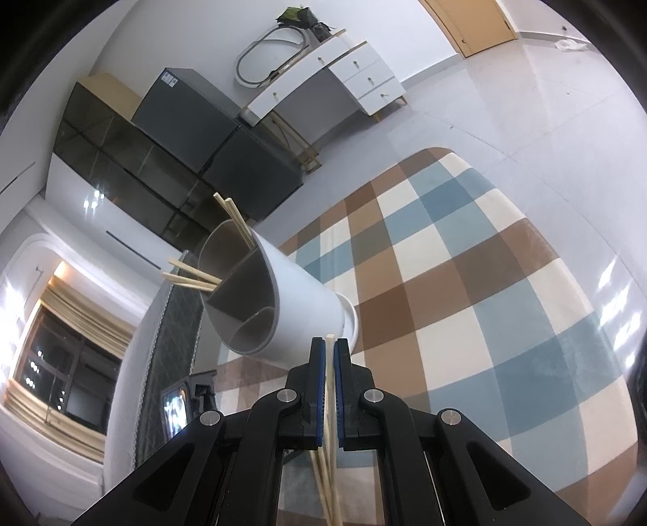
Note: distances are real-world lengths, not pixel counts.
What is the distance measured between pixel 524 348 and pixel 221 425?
0.21 m

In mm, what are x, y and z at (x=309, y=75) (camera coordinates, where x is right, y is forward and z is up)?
(-132, 1171, 1298)

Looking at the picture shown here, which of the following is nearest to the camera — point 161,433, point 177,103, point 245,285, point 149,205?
point 245,285

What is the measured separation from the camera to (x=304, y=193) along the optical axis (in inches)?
63.76

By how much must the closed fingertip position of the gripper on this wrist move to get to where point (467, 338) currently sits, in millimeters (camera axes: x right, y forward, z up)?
(122, 67, -15)

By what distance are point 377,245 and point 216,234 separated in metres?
0.21

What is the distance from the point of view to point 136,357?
0.91 metres

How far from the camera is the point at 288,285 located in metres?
0.22

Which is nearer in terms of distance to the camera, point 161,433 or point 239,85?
point 161,433

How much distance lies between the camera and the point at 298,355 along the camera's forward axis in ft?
0.77

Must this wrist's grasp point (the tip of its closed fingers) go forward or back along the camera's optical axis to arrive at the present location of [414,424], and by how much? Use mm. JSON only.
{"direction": "back", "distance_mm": 68}

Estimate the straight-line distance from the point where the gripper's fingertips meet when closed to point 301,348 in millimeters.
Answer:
109

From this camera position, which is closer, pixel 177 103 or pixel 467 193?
pixel 467 193

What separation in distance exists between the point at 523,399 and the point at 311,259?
0.37 m

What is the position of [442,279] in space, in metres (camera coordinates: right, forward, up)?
(0.119, 0.244, 0.002)

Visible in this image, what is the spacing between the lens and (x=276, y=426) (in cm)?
6.3

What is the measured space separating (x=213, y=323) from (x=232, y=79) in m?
2.16

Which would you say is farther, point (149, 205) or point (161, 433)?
point (149, 205)

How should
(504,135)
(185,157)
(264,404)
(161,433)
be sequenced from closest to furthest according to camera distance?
(264,404) → (161,433) → (504,135) → (185,157)

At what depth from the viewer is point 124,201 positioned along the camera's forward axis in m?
1.58

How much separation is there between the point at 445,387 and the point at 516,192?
710 mm

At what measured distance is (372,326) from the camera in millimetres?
276

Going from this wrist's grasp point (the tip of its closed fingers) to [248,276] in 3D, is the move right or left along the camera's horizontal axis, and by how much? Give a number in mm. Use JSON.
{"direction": "left", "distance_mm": 81}

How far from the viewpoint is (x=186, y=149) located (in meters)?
1.35

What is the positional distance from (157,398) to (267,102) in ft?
5.54

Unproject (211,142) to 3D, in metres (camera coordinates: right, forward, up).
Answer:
(-0.801, 1.362, 0.938)

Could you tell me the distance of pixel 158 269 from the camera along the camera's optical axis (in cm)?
218.4
